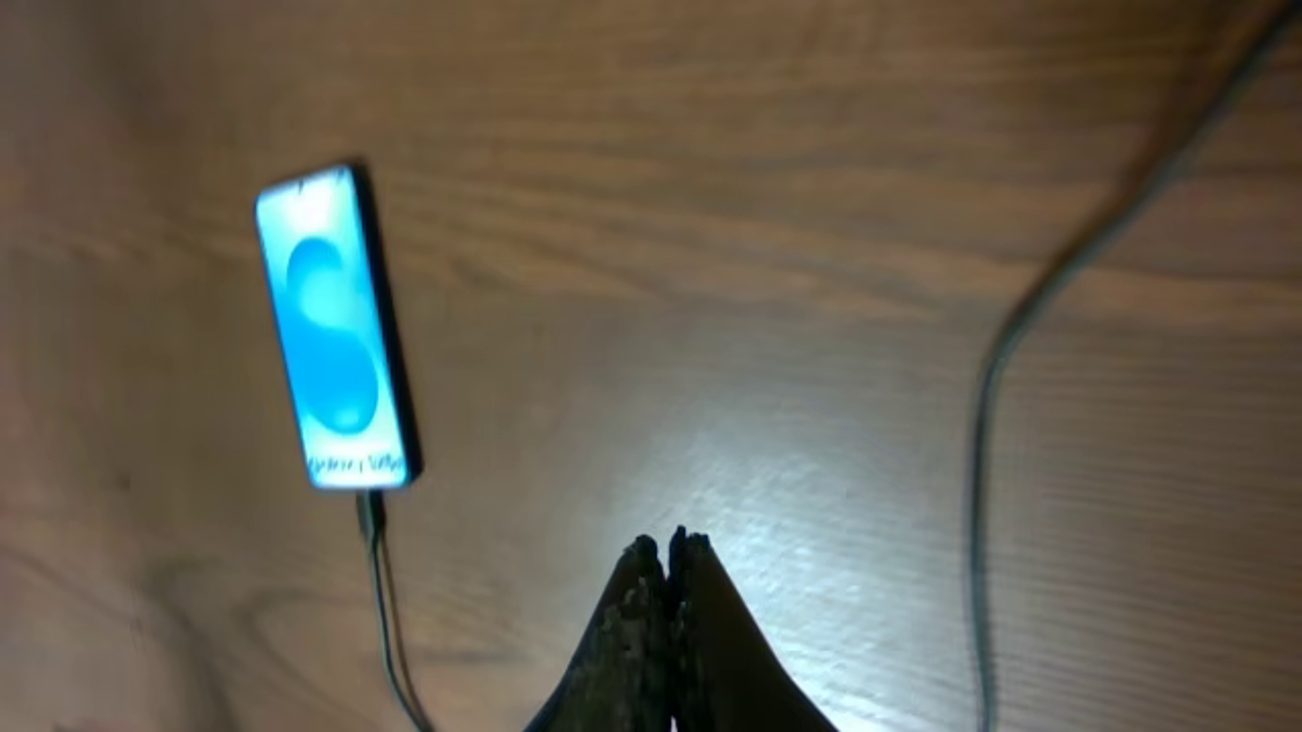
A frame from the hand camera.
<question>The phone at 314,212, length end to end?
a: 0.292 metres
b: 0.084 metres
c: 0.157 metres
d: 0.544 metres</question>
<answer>c</answer>
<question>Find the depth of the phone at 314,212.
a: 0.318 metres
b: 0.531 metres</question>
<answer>a</answer>
